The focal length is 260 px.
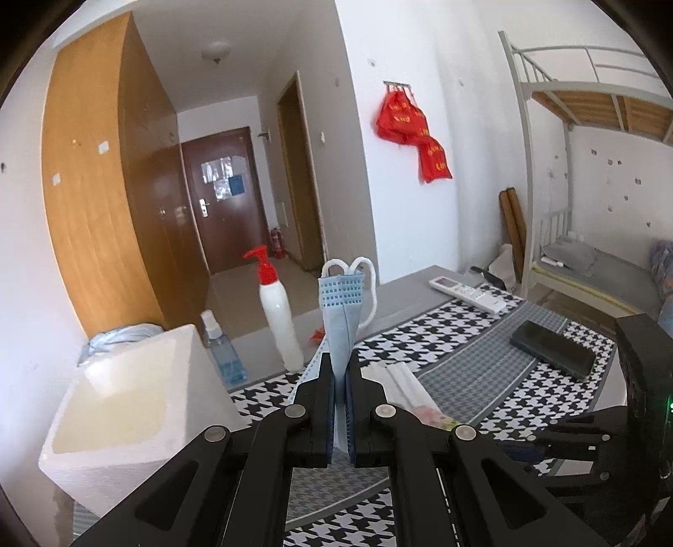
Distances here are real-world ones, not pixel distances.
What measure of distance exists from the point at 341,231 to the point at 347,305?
5.839 ft

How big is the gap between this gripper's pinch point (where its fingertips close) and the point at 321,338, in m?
0.315

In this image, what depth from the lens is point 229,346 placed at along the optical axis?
37.0 centimetres

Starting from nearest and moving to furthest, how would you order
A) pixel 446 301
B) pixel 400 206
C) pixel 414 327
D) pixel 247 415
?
pixel 247 415 < pixel 414 327 < pixel 446 301 < pixel 400 206

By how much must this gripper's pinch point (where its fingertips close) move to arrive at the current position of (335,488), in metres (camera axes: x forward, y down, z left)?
(0.082, 0.167, 0.003)

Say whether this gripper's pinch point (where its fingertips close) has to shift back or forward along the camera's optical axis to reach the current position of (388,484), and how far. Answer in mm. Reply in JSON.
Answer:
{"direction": "forward", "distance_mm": 77}

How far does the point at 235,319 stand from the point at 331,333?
89.68 inches

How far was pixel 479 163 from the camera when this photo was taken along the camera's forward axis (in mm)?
1595

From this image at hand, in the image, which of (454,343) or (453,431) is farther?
(454,343)

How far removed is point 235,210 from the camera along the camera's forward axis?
3.353m

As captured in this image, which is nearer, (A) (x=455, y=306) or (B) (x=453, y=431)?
(B) (x=453, y=431)

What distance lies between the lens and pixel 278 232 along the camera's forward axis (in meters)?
3.575

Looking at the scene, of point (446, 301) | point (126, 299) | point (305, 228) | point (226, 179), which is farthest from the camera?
point (226, 179)

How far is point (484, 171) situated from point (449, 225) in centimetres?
62.1

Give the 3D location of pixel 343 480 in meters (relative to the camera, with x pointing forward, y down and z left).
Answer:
(0.220, 0.197, -0.006)

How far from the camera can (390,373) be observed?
35.3 centimetres

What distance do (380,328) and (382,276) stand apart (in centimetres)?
110.2

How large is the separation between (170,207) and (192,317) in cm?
102.1

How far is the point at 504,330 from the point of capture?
0.390 m

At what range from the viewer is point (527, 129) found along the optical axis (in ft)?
2.761

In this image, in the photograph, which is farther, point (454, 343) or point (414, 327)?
point (414, 327)

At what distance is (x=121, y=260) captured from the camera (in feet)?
3.175

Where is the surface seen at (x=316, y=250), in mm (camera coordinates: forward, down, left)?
(2905, -481, 240)

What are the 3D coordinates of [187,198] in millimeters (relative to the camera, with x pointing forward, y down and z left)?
(2900, -1264, 2031)

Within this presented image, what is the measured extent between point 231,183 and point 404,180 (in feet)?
9.077

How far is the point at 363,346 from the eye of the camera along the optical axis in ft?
1.402

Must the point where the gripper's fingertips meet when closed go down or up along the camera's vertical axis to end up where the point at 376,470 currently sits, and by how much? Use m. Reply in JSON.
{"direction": "down", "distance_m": 0.153}
